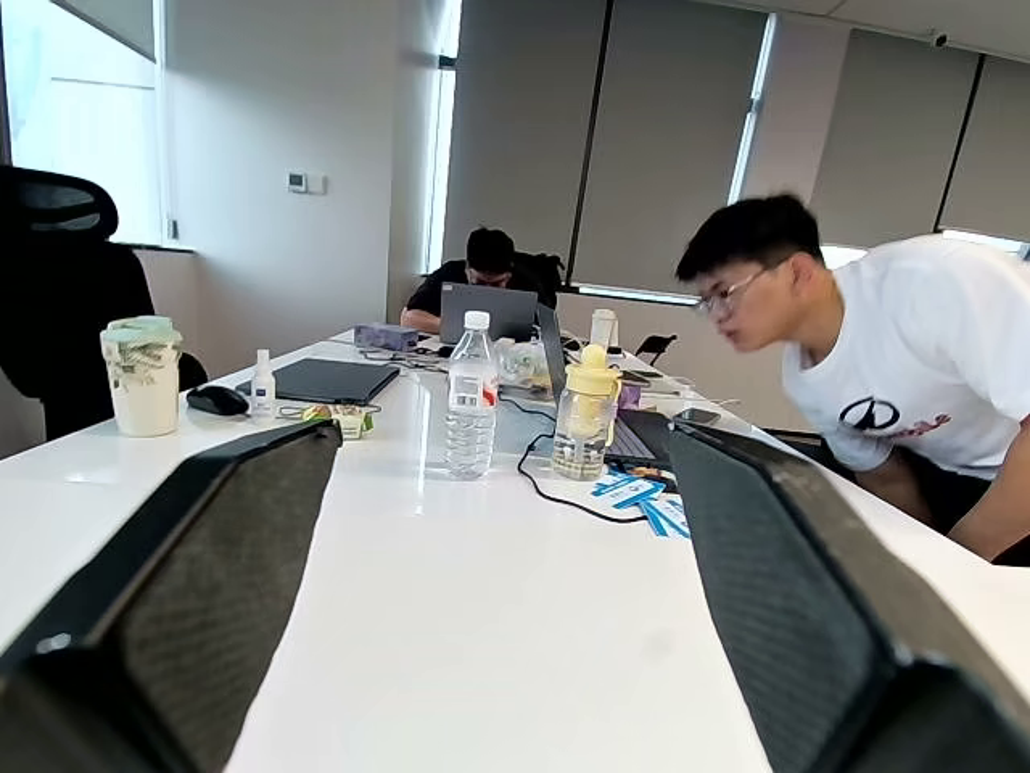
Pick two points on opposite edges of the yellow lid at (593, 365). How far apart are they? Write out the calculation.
Physical span ≈ 7.2 cm
Edge pixels: (593, 345), (593, 395)
Apparent span = 395 − 345 = 50 px
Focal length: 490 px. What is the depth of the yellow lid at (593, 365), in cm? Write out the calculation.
Distance from the camera = focal length × physical span / apparent span = 490 × 7.2 / 50 = 70.6 cm
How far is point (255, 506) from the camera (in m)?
0.071
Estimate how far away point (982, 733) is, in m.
0.041
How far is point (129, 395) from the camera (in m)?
0.658
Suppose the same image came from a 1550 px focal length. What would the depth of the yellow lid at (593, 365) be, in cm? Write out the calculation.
Distance from the camera = focal length × physical span / apparent span = 1550 × 7.2 / 50 = 223.2 cm
